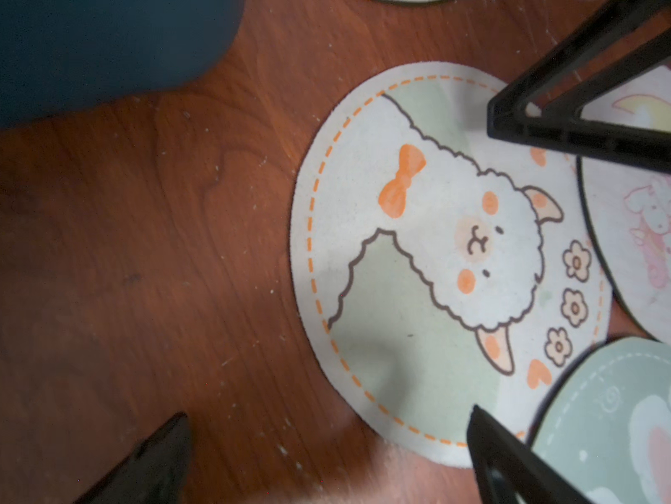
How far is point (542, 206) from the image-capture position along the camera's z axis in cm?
15.3

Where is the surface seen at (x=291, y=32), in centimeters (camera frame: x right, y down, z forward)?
(-2.0, -9.3, 13.0)

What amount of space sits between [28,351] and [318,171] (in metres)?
0.114

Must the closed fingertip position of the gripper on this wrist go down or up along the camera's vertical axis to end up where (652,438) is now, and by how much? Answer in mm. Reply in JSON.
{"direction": "down", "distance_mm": 40}

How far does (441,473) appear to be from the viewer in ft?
0.384

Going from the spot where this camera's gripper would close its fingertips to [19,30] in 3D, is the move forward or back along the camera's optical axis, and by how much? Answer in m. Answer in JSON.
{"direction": "back", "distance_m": 0.031}

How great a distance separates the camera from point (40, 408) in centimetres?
8.6

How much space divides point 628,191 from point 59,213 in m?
0.282

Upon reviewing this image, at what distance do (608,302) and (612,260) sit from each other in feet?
0.072

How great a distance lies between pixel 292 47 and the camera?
0.129 meters

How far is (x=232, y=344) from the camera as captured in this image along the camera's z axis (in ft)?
0.339

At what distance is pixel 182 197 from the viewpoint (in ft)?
0.349

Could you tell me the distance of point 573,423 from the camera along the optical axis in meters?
0.135

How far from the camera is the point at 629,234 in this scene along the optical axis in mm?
167

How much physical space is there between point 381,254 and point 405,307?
0.024m

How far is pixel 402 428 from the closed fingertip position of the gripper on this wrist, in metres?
0.039

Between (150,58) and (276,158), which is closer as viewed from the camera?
(150,58)

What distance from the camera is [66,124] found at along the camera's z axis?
10.0 cm

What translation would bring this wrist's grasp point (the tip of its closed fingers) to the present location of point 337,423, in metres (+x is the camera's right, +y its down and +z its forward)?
(0.002, 0.010, 0.015)

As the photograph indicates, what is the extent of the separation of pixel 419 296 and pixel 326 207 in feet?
0.180

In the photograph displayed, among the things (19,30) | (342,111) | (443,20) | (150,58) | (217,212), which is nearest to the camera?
(19,30)

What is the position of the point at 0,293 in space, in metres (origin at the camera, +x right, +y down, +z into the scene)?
(-0.106, 0.012, 0.088)

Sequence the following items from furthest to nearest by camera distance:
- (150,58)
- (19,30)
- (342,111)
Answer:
(342,111)
(150,58)
(19,30)

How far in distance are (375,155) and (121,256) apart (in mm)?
108

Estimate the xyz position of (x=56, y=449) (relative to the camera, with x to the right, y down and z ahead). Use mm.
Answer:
(-87, 58, 85)

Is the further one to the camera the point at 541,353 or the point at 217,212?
the point at 541,353

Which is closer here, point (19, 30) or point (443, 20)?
point (19, 30)
